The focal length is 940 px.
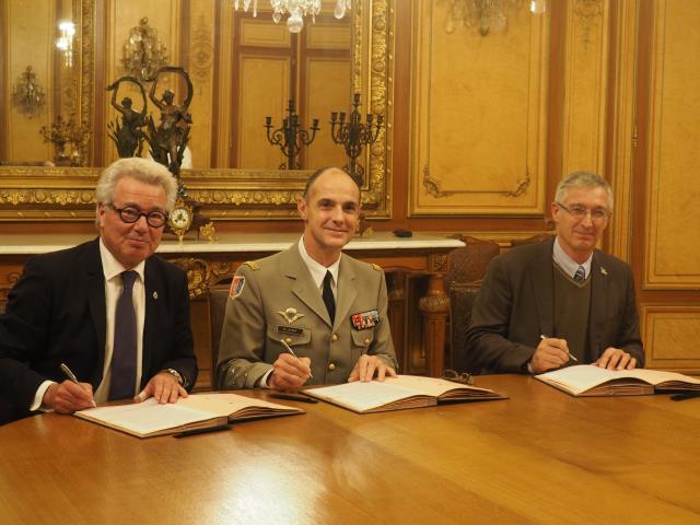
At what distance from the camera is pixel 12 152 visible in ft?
14.7

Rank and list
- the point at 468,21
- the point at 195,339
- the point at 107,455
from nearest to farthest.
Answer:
1. the point at 107,455
2. the point at 195,339
3. the point at 468,21

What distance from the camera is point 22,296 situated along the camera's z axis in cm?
229

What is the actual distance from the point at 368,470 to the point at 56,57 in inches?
140

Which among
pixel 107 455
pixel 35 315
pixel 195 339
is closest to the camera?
pixel 107 455

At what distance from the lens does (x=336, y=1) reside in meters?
5.18

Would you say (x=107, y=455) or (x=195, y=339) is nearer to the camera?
(x=107, y=455)

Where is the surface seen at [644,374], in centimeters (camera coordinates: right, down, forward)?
(76, 29, 242)

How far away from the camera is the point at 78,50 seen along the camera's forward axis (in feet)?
15.1

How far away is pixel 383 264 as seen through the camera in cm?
445

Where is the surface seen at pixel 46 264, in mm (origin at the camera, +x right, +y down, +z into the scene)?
(-747, 4, 2320)

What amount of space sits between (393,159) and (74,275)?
321 centimetres

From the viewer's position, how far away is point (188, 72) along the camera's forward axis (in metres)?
4.83

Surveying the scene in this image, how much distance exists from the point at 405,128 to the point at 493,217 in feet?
2.44

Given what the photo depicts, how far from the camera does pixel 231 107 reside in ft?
16.1

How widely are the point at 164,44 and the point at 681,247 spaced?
3.35 meters

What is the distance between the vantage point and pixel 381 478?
1570mm

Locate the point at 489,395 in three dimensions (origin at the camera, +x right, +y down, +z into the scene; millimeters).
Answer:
(328, 312, 2215)

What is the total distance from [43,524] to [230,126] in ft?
12.3

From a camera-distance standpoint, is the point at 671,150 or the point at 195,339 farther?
the point at 671,150

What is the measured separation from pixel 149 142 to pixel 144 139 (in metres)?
0.09

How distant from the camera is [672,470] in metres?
1.67

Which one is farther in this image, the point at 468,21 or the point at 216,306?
the point at 468,21
